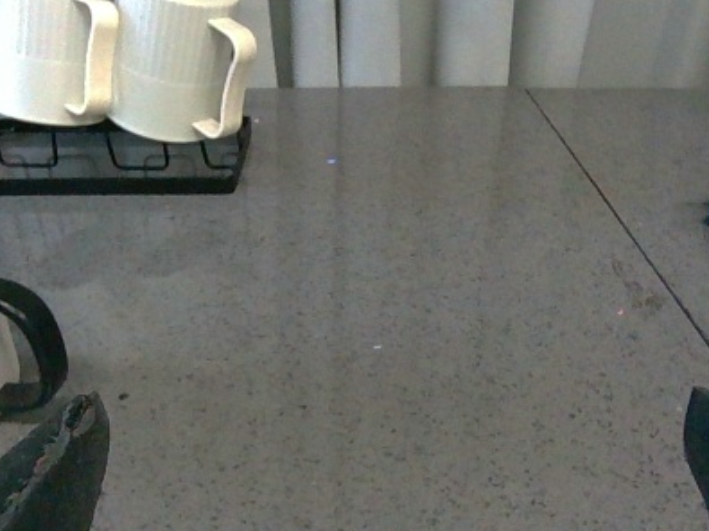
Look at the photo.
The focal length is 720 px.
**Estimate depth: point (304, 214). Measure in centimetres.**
About 48.7 centimetres.

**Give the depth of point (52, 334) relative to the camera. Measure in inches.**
Approximately 11.0 inches.

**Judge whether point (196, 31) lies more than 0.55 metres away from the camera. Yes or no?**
no

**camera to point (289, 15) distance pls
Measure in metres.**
0.716 metres or so.

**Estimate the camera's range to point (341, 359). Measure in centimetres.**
Close to 35.5 centimetres.

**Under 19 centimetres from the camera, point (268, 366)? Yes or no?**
no

